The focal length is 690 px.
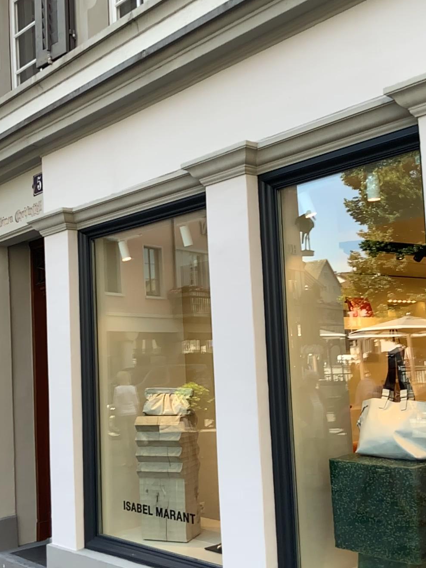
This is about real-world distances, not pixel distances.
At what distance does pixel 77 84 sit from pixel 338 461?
9.26 ft

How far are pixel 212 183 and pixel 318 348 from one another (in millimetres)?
1059

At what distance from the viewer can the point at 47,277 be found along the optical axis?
4.93m

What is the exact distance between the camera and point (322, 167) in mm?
3369

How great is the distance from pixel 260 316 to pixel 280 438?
2.11 feet

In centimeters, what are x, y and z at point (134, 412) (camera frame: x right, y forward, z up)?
(-55, 478, -90)

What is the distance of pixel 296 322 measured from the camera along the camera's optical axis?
12.2 feet

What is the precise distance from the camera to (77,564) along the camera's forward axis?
4.46m

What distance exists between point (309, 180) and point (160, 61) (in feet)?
3.61

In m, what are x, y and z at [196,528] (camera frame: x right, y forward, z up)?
(-0.11, 4.34, -1.56)

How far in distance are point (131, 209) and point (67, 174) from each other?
2.50ft

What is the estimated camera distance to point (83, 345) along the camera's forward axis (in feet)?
15.5

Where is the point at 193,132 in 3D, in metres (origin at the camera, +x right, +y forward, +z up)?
(-0.11, 3.88, 0.85)

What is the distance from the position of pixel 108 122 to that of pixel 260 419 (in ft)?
7.23

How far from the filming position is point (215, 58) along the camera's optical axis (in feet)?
12.3

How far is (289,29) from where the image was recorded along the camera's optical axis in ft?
11.1

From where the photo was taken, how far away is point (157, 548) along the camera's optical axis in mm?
4345

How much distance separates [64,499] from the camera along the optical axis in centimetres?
473
